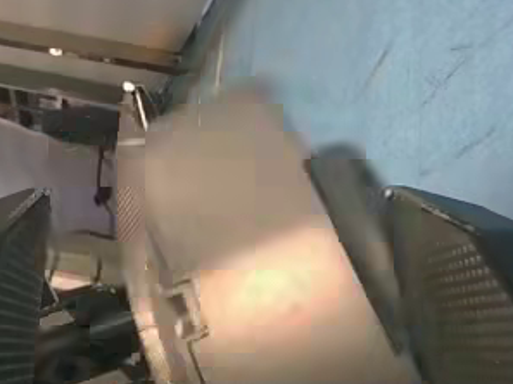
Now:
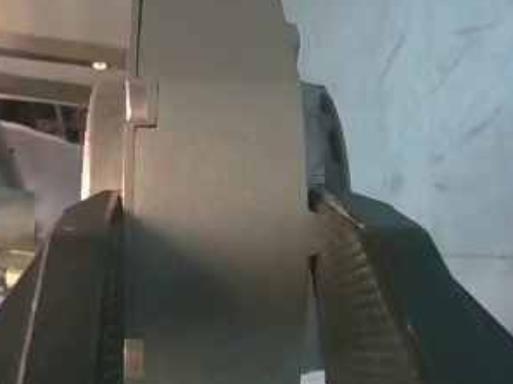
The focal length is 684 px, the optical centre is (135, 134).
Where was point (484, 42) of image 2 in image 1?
[478, 60]
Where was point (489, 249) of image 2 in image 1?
hidden
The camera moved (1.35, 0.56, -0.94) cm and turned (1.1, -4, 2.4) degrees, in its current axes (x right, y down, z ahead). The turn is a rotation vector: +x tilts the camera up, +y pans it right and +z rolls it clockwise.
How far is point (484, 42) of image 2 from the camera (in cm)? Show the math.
In image 1: (478, 60)
Lens distortion: small
With the camera's turn undone = (478, 60) rotated by (-1.1, 4, -2.4) degrees = (536, 55)
Parallax in x = 536 - 484 = 52 px
Pixels from centre = 536 - 135 = 401 px
Depth = (focal length * move right - pixels from centre * move ahead) / parallax = (684 * 1.35 - 401 * (-0.94)) / 52 = (923.4 - (-376.94)) / 52 = 1300.34 / 52 = 25.0 cm
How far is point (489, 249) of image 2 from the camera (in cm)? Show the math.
In image 1: hidden, so can't triangulate
Depth by eye ≈ 22.8 cm
